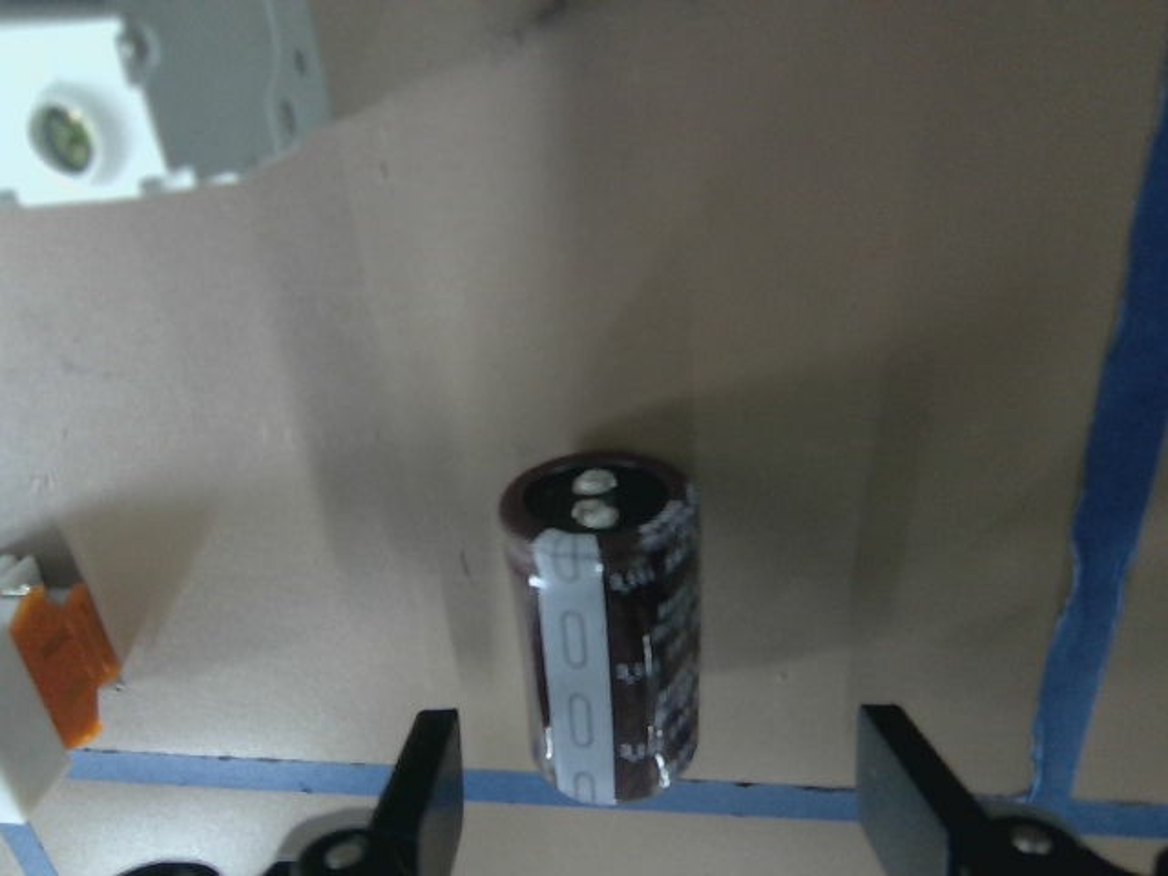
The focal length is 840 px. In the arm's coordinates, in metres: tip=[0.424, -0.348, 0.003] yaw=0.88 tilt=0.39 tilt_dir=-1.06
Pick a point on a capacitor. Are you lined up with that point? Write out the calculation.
Capacitor: at (597, 524)
Going straight down, the gripper lands at: (657, 714)
Gap right in the image ~ -0.009 m
Gap up in the image ~ 0.058 m
Image right, in the arm's axes = (cos(yaw), sin(yaw)) = (cos(0.88), sin(0.88)) = (0.637, 0.771)
Image up, in the arm's axes = (-sin(yaw), cos(yaw)) = (-0.771, 0.637)
Move = gap right * image right + gap up * image up = -0.009 * (0.637, 0.771) + 0.058 * (-0.771, 0.637) = (-0.050, 0.030) m
Goal = tip + move = (0.424, -0.348) + (-0.050, 0.030) = (0.374, -0.318) m
Distance to move = sqrt((-0.050)**2 + 0.030**2) = 0.058 m
Lined up (within 0.02 m)? 0.058 >= 0.02, so no
